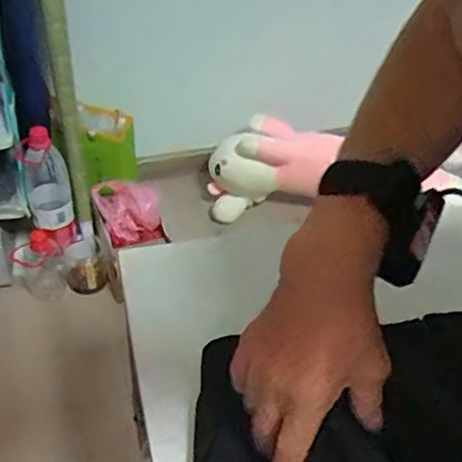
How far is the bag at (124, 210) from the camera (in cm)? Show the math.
Edges: (122, 180), (134, 246)
True size ≈ 14.1 cm
Size in pixels = √((134 − 122)² + (246 − 180)²) = 67 px
Focal length ≈ 600 px
Depth = focal length × true size ÷ size in pixels = 600 × 14.1 ÷ 67 = 126.3 cm
